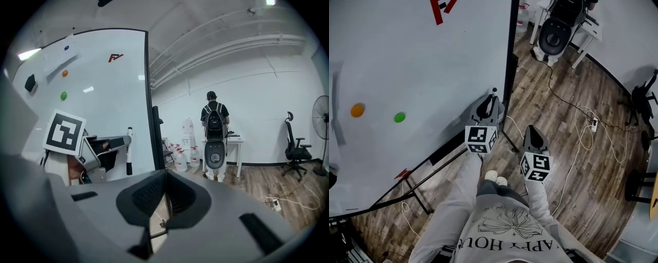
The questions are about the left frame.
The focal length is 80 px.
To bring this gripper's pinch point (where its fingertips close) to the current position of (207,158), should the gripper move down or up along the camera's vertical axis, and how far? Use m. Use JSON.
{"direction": "down", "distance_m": 0.414}

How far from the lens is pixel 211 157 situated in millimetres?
1131

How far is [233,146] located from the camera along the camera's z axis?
62.22 inches

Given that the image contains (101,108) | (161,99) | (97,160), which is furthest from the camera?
(161,99)

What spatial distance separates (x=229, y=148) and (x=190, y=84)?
7.510ft

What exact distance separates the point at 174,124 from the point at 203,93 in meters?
1.41

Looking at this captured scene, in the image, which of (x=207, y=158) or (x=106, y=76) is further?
(x=207, y=158)

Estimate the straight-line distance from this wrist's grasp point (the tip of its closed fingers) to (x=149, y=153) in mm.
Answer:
192

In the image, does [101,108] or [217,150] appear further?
[217,150]

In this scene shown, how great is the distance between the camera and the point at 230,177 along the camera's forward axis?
3.900 feet

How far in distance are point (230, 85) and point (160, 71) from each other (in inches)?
94.75

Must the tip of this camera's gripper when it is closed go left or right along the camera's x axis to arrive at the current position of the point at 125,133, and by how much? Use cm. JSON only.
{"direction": "left", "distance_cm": 13.3}

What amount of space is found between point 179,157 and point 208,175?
0.80m

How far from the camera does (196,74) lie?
6.888 ft

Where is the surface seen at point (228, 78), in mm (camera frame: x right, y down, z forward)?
(1657, -1386, 1479)

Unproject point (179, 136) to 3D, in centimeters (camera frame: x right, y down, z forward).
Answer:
(52.1, 21.8, 274.1)

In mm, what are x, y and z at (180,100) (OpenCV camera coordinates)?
(535, -1098, 2623)

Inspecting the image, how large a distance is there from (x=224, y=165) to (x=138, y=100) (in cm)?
164.6

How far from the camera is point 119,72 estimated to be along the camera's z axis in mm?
243

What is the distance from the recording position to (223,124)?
3.336 ft

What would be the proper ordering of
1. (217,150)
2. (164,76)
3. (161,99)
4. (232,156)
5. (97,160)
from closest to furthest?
1. (97,160)
2. (217,150)
3. (232,156)
4. (164,76)
5. (161,99)

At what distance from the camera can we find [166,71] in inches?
93.05

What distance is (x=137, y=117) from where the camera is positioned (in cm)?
27.4

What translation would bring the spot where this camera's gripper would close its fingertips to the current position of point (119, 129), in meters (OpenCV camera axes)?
(-0.153, -0.057, 0.141)

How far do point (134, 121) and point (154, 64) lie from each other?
3.10 m

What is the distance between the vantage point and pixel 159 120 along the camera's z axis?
0.974ft

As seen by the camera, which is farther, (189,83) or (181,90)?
(181,90)
